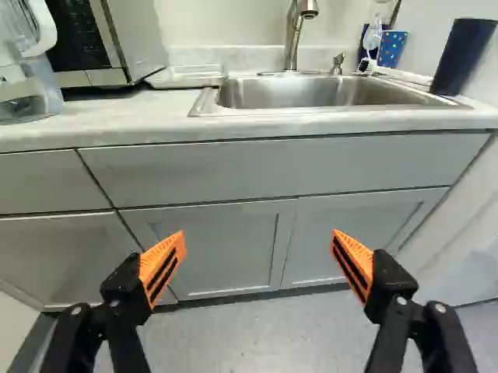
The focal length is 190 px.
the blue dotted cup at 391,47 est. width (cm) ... 8.2
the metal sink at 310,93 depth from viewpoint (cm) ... 75.0
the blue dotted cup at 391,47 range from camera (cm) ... 66.0
